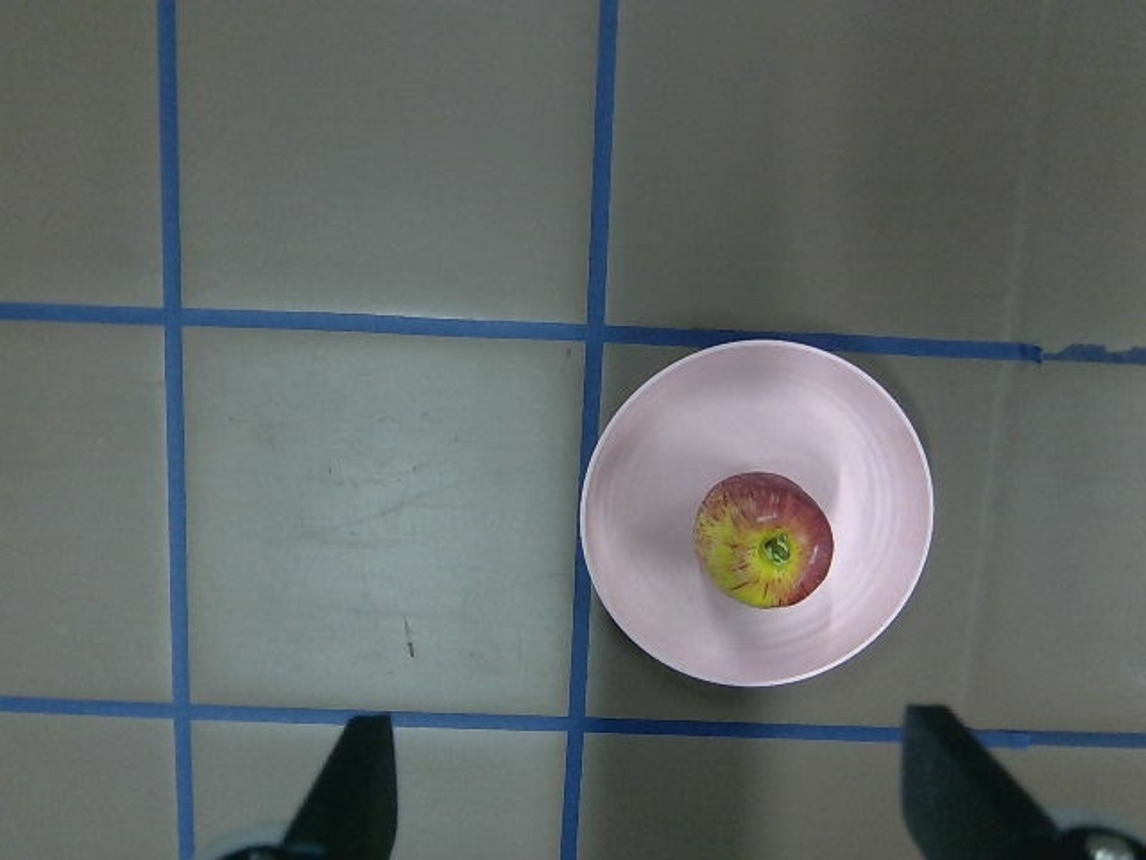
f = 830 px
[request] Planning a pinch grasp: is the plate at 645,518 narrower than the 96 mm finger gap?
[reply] No.
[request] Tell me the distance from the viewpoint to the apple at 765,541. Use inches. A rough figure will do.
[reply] 17 in.
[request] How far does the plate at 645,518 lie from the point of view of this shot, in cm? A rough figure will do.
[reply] 49 cm.
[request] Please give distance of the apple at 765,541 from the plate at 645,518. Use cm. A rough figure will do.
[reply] 9 cm.
